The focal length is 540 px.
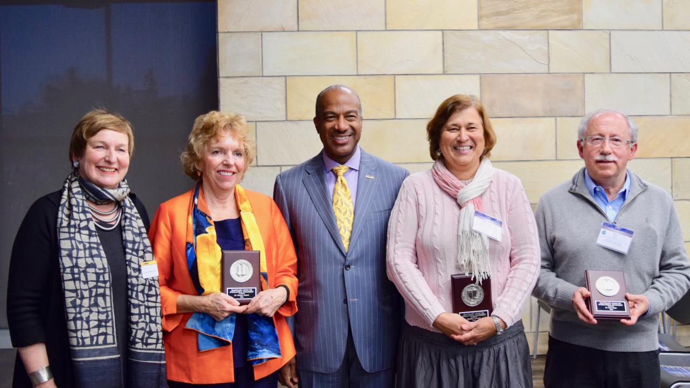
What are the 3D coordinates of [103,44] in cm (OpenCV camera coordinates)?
(-224, -139, 506)

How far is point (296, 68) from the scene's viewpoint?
14.5ft

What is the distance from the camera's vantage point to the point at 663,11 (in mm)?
4648

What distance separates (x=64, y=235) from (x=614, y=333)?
2.33 meters

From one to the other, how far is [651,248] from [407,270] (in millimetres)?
1133

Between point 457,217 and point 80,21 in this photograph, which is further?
point 80,21

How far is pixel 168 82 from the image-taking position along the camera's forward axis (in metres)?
5.07

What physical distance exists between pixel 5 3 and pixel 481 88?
4.42m

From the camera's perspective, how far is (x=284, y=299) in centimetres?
235

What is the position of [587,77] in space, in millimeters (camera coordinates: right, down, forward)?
(2059, -985, 4617)

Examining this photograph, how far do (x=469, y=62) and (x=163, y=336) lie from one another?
3.35 meters

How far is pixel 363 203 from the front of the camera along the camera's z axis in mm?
2547

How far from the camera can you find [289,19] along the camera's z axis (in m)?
4.41

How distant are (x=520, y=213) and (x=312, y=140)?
2.42 meters

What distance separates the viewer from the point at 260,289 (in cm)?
233

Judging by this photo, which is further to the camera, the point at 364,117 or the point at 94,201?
the point at 364,117

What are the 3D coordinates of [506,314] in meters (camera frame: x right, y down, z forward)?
(0.65, 0.49, 2.20)

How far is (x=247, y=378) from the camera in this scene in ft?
7.57

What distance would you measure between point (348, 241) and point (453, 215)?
50 cm

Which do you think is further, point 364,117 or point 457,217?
point 364,117

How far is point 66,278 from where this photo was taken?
204 cm
